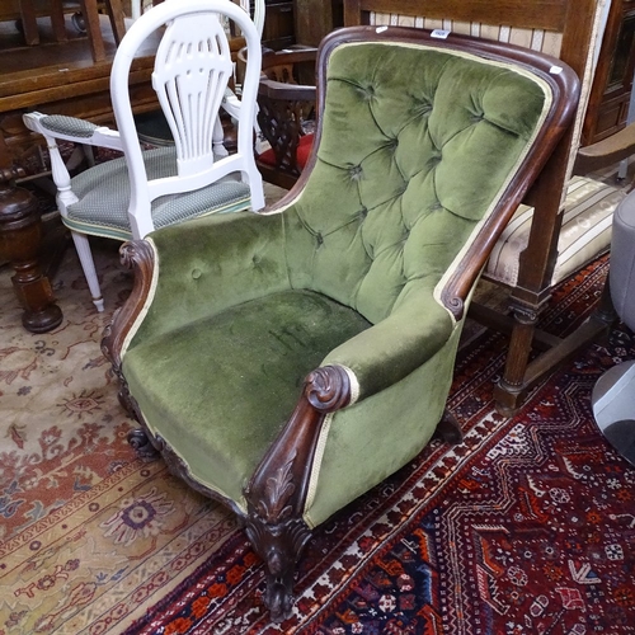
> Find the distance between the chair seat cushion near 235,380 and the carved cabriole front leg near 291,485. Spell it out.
Twenty-eight centimetres.
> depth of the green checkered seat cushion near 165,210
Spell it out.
Two hundred forty-seven centimetres.
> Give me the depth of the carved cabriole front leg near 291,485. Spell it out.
One hundred sixty-nine centimetres.
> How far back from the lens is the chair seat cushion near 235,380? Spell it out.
One hundred eighty-seven centimetres.
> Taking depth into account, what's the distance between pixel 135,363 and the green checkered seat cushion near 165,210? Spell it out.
Sixty-five centimetres.
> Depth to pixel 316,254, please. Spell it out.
Two hundred seventeen centimetres.
